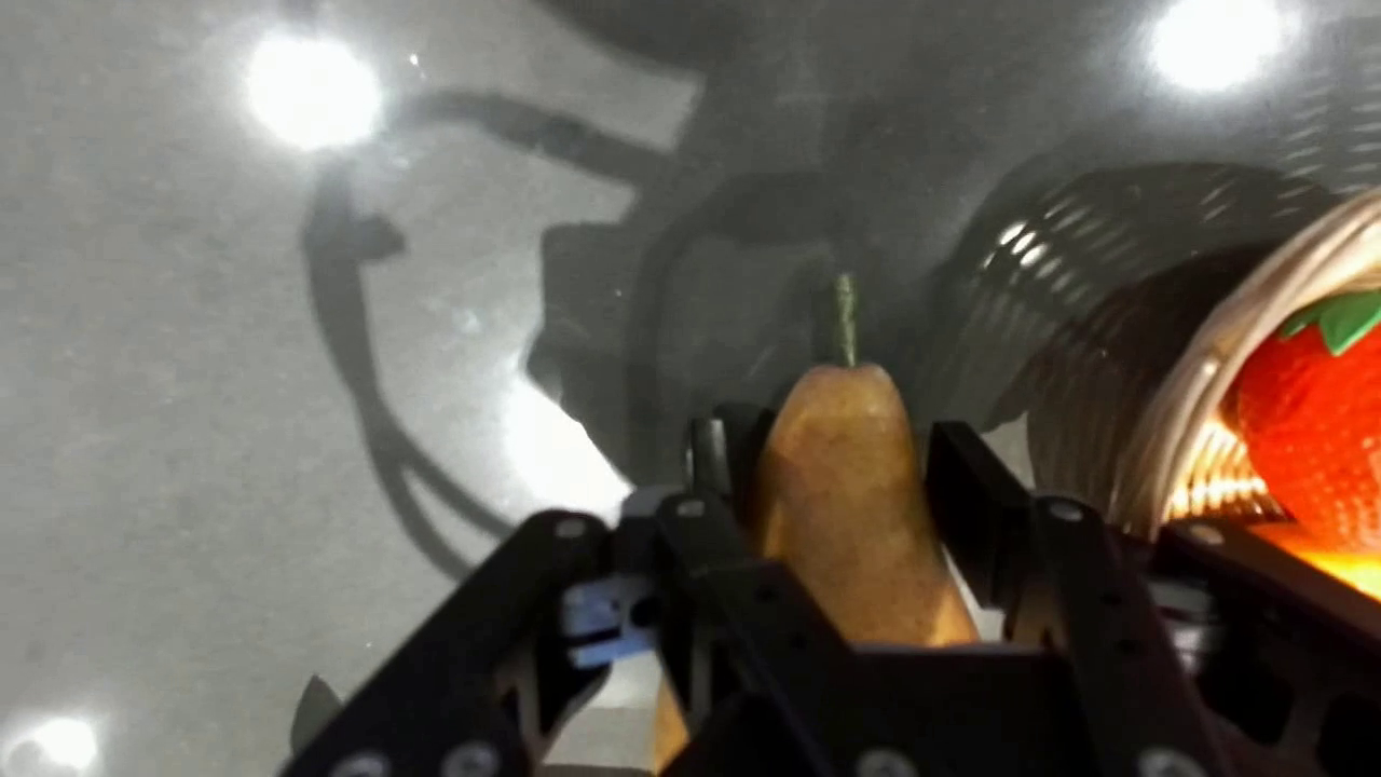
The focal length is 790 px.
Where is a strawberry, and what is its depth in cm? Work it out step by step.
Pixel: (1317, 432)
Edge pixels: (1301, 310), (1301, 525)
Apparent size = 525 − 310 = 215 px
True size ≈ 4.1 cm
Distance = focal length × true size ÷ apparent size = 790 × 4.1 ÷ 215 = 15.1 cm
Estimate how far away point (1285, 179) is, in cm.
17.0
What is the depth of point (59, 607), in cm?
18.7
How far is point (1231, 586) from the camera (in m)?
0.111
